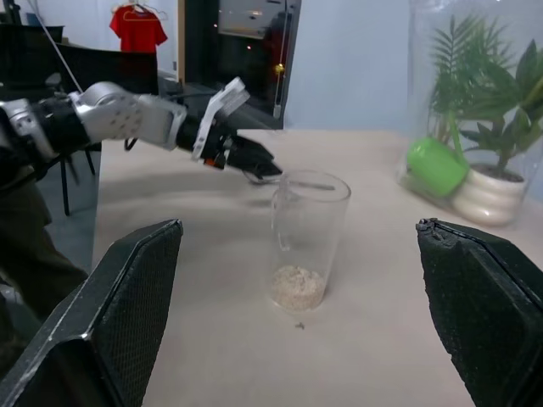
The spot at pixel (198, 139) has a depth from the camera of 43.2 cm.
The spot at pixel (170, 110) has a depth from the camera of 42.7 cm.
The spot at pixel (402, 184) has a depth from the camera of 59.5 cm.
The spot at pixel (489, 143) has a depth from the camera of 46.9 cm.
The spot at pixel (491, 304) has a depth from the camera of 6.6 cm.
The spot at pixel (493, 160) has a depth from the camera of 47.9 cm.
